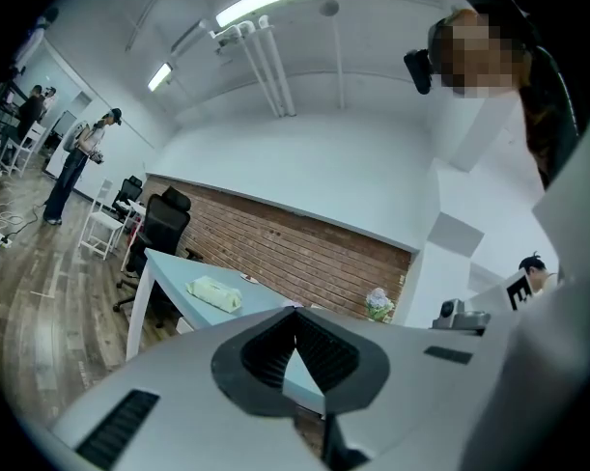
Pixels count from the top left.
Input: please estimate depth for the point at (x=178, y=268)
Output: ~54.2 centimetres.
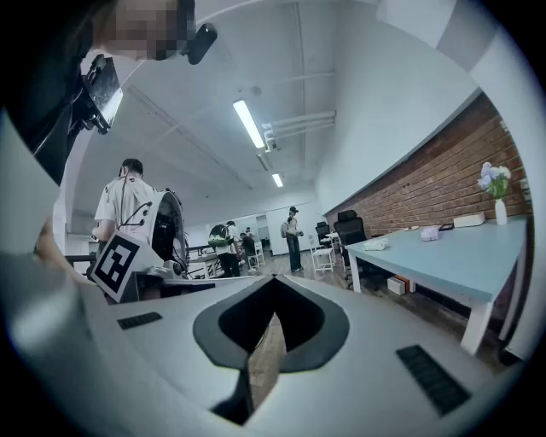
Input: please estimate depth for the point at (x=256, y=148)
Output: ~277.1 centimetres.
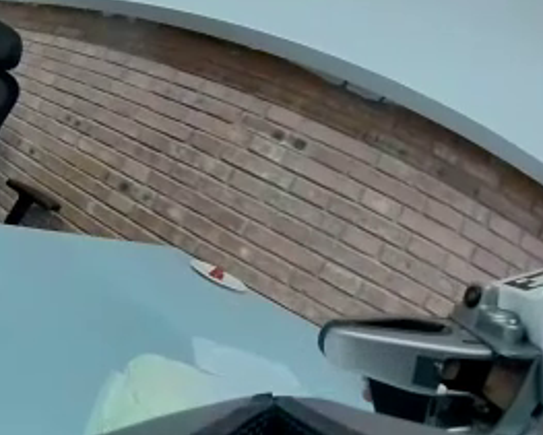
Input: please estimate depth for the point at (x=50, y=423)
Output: ~13.8 centimetres.
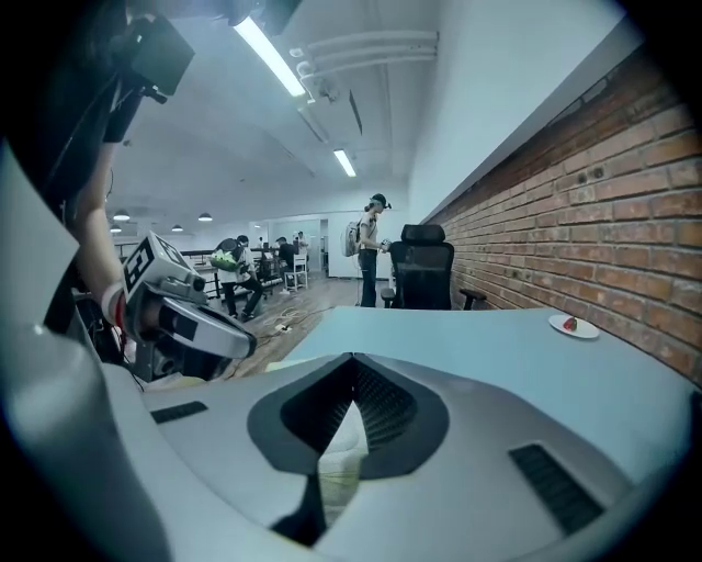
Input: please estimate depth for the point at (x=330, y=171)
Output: ~439.1 centimetres.
